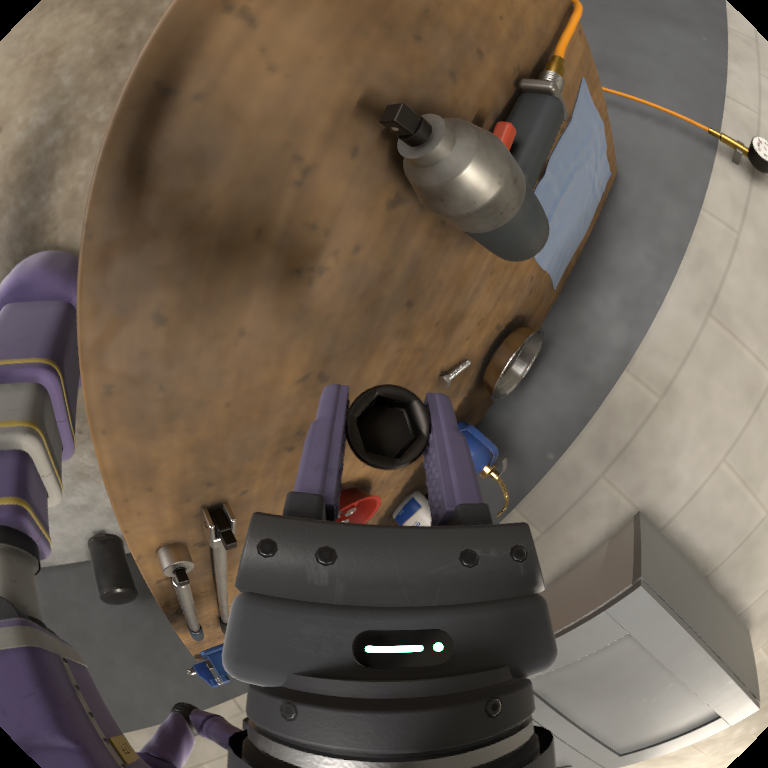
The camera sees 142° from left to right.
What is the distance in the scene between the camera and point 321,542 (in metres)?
0.060

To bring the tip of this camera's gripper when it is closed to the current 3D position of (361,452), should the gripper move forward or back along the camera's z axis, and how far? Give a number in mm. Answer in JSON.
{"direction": "back", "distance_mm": 24}

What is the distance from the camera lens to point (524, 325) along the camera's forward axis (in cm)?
51.6

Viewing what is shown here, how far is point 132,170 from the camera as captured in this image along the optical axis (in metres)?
0.083

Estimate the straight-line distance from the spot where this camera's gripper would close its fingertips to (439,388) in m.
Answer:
0.311

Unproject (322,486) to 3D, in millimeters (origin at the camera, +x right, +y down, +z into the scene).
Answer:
(-17, 29, 83)

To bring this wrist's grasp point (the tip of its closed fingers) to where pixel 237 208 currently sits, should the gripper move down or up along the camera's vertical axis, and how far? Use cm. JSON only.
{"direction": "up", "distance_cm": 10.0}

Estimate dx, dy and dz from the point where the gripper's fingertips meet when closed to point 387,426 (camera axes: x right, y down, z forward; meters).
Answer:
(0.001, 0.009, -0.004)

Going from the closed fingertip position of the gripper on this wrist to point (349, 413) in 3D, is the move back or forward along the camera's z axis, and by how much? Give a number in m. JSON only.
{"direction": "back", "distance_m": 0.021}

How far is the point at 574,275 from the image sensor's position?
0.532 meters

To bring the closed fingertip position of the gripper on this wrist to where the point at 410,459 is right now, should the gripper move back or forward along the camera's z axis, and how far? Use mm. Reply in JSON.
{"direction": "back", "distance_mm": 23}

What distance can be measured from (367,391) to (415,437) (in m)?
0.027

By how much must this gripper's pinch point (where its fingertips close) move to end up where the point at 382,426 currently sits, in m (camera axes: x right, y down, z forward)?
(-0.001, 0.009, -0.004)

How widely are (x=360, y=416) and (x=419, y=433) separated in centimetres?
2.4

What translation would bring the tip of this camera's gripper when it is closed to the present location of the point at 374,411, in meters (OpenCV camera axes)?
(-0.005, 0.003, -0.003)

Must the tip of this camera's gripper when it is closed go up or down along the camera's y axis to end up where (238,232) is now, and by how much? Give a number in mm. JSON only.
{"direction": "up", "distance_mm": 90}

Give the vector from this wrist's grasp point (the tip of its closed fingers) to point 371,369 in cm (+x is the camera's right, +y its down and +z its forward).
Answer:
(-1.3, -2.2, 16.9)

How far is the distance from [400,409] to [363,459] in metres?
0.031

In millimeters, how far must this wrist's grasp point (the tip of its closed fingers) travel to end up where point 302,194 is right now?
127

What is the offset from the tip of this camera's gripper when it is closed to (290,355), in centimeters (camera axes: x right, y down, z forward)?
(-7.0, -2.9, 9.2)
